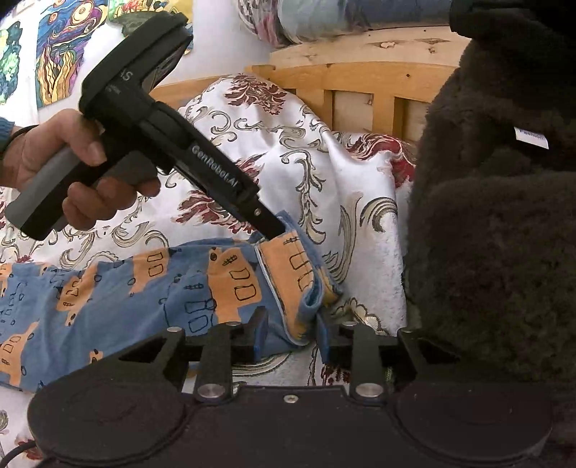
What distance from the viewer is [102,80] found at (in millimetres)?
102

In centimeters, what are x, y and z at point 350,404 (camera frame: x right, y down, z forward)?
(1.3, 3.5, 5.2)

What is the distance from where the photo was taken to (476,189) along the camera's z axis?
10.7cm

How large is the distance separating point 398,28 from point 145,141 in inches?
15.83

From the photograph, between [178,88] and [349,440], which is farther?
[178,88]

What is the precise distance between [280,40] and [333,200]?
0.60 m

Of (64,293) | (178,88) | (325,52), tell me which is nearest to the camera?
(64,293)

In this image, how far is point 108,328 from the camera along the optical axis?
0.575 feet

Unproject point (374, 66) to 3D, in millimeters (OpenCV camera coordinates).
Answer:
(128, -279, 332)

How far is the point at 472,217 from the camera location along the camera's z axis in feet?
0.33

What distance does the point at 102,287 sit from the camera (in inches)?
8.76

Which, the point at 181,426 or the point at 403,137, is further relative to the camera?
the point at 403,137

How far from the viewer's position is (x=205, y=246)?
259 mm

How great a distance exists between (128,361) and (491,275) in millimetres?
125

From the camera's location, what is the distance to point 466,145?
5.65 inches

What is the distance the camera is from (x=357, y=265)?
0.507 ft

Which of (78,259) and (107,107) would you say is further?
(78,259)

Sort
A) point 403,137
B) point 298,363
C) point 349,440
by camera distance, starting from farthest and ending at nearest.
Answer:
point 403,137 → point 298,363 → point 349,440

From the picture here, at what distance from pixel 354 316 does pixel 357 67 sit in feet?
1.34

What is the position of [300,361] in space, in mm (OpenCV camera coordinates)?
(5, 72, 160)

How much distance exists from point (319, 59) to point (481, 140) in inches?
19.10

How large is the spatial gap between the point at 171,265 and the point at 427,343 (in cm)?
23.1

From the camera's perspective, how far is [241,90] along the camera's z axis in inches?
20.04
